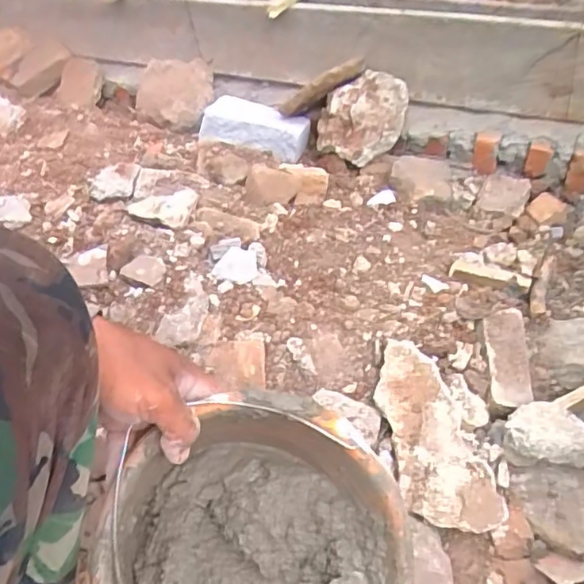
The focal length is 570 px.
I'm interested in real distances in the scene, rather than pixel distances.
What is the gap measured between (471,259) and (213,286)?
1.419ft

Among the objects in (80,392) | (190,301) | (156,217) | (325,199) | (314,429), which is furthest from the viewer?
(325,199)

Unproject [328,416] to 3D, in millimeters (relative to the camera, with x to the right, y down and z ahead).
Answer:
(30, 104, 476)

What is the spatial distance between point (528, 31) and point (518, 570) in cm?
88.9

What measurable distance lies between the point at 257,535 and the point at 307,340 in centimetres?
28.4

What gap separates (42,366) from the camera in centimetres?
27.5

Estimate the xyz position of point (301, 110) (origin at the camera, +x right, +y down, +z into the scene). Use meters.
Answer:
(0.020, -0.365, 1.144)

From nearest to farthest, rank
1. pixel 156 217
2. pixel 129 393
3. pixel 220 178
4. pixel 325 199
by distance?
pixel 129 393, pixel 156 217, pixel 220 178, pixel 325 199

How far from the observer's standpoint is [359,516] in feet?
1.639

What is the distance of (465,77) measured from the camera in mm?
1120

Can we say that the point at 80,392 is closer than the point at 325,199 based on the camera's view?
Yes

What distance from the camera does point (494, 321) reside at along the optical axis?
0.778 meters

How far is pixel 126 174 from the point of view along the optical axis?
91.5 cm

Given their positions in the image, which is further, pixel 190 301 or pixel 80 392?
pixel 190 301

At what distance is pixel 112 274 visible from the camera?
0.742 m

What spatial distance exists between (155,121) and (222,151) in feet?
1.035

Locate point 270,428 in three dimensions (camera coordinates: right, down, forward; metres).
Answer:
(-0.019, 0.117, 0.490)

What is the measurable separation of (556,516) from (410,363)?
23.0cm

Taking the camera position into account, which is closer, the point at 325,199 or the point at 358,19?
the point at 325,199

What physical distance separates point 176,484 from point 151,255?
1.101 ft

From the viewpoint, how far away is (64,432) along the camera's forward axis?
0.312m

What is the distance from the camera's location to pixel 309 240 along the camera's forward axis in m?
0.874

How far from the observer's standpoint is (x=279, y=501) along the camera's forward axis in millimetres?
508
